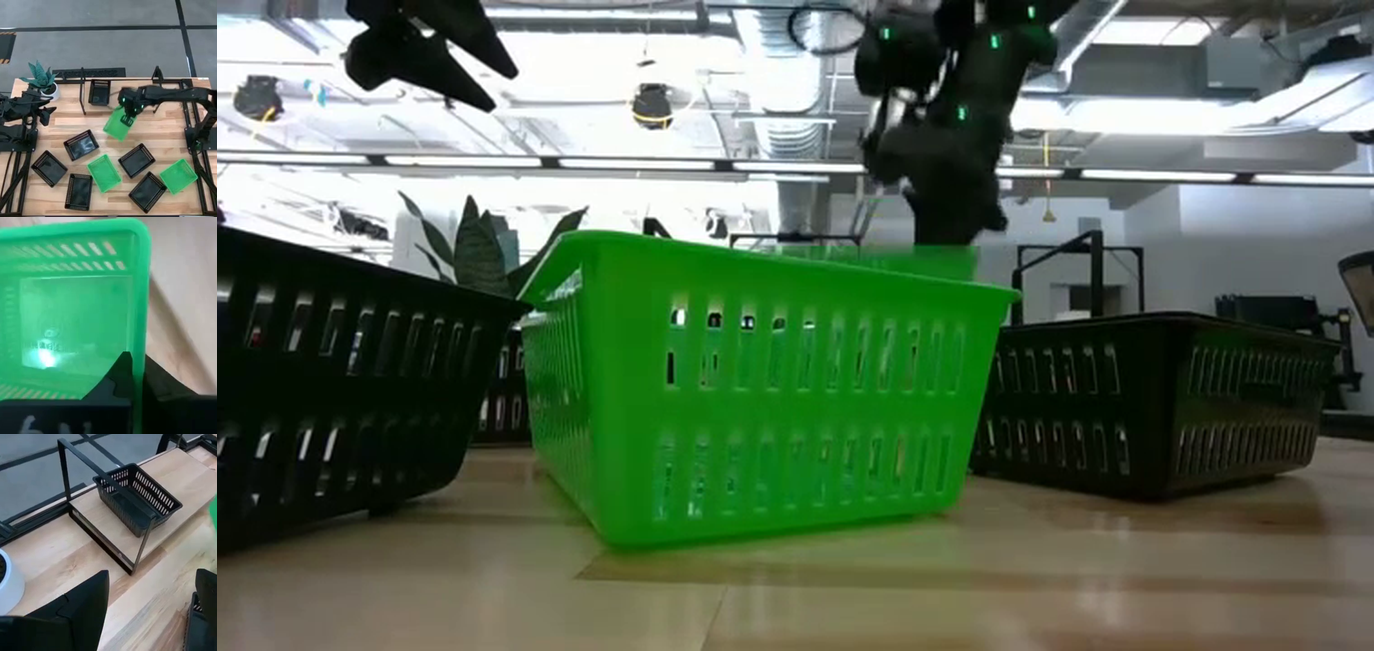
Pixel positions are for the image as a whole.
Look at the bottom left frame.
In camera coordinates, the surface at (65, 554) has a depth of 41.2 centimetres.
From the viewpoint of this photo, the surface at (109, 510) is 42.6 centimetres away.
Looking at the surface at (114, 580) and the surface at (141, 451), the camera sits closer to the surface at (114, 580).
The range from the camera to the surface at (192, 584) is 39.0 centimetres.
Checking the surface at (208, 583) against the surface at (133, 598), the farther from the camera turns out to be the surface at (133, 598).
The surface at (65, 554) lies at a distance from the surface at (208, 583) of about 35.4 centimetres.
